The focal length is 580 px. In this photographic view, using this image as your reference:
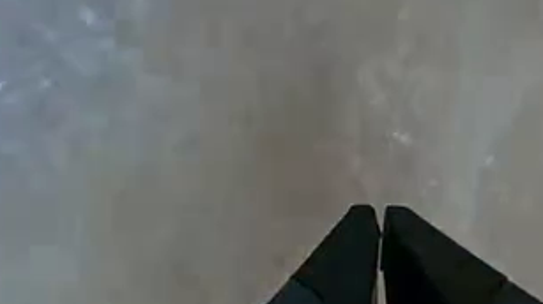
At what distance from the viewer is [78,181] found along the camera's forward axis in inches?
5.23

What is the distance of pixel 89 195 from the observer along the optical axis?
0.13m

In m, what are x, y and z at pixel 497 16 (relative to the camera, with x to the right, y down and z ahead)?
(0.054, -0.032, 0.131)

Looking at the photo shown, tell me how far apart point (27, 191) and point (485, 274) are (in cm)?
10.0

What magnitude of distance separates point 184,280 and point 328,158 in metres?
0.04

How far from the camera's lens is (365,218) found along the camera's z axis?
0.10m

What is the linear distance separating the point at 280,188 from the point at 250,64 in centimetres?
3.0

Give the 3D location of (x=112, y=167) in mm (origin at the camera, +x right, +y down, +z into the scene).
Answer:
(-35, 3, 133)

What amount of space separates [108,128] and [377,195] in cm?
6.3

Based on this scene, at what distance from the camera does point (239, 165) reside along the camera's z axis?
0.13 meters

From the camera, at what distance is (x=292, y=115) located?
0.13m

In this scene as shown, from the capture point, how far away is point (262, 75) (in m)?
0.13

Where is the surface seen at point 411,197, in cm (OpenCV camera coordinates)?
(3.2, 1.0, 12.7)

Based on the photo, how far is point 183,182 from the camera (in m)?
0.13

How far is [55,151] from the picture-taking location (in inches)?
5.36

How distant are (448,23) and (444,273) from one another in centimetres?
7.6

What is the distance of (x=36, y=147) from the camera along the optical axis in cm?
13.7
